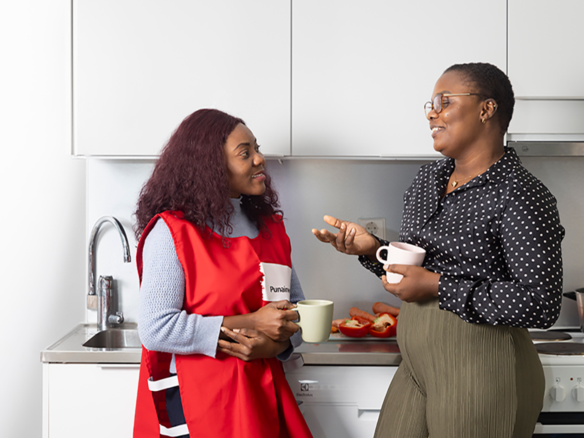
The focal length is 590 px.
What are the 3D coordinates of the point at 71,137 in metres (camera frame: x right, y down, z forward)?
(-0.65, -0.24, 1.78)

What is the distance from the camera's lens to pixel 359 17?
69.1 inches

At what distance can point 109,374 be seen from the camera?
65.7 inches

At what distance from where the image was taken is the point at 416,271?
1.24 meters

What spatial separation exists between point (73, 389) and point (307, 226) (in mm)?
933

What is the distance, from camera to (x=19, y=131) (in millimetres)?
2131

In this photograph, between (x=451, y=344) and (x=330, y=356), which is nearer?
(x=451, y=344)

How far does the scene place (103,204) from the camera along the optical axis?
2.15 m

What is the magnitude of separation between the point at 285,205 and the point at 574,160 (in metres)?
1.07

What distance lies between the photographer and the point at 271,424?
143cm

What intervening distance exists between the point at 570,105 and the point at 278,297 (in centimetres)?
107

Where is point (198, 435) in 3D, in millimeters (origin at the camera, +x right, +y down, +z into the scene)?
(-216, 502, 1380)

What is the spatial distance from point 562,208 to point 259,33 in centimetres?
126

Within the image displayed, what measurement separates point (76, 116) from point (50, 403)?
82 centimetres

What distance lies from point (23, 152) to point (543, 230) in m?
1.77

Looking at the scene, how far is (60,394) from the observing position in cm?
167

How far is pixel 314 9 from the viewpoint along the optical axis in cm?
176

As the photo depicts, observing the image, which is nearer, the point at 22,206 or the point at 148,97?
the point at 148,97

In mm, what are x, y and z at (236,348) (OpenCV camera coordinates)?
(-125, 295, 1355)

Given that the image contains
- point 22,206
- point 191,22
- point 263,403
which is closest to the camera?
point 263,403

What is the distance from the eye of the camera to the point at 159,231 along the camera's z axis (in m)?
1.38

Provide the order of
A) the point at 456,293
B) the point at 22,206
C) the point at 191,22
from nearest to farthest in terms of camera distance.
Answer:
the point at 456,293 → the point at 191,22 → the point at 22,206

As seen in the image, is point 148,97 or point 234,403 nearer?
point 234,403
